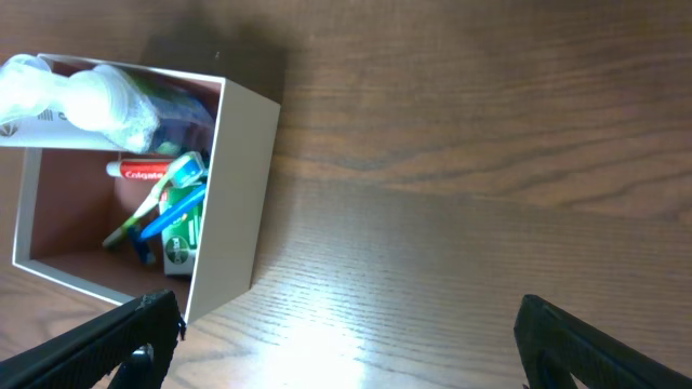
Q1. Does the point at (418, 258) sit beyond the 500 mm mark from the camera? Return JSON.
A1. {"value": false}

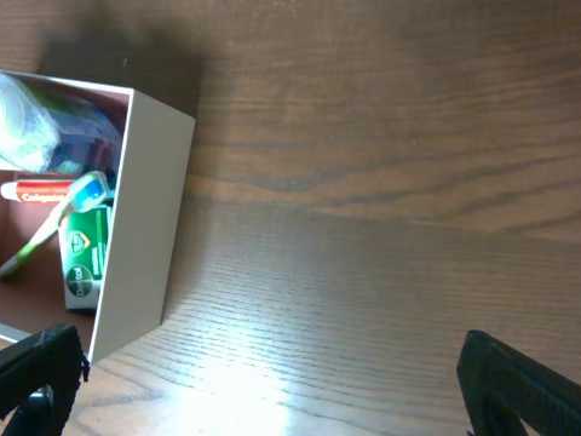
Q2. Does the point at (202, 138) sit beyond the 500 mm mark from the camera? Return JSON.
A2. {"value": false}

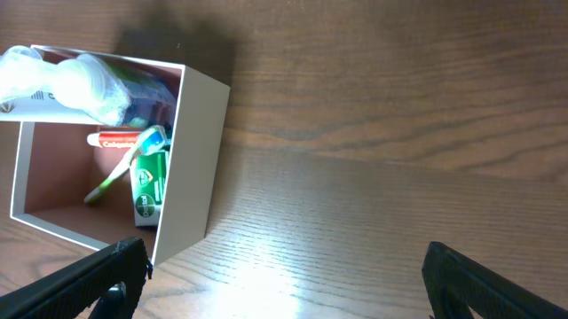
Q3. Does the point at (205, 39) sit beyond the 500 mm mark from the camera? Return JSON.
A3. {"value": false}

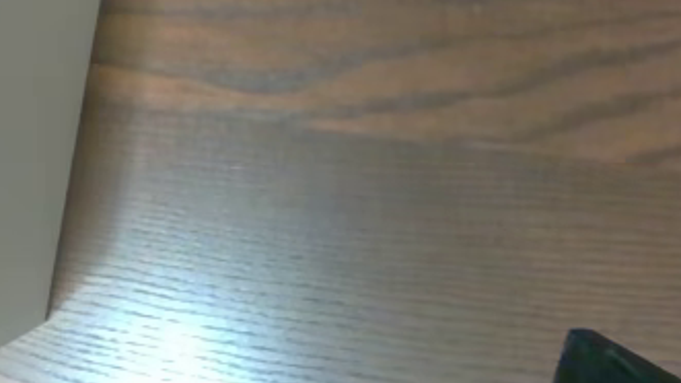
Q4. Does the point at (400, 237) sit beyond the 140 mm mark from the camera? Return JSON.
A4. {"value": true}

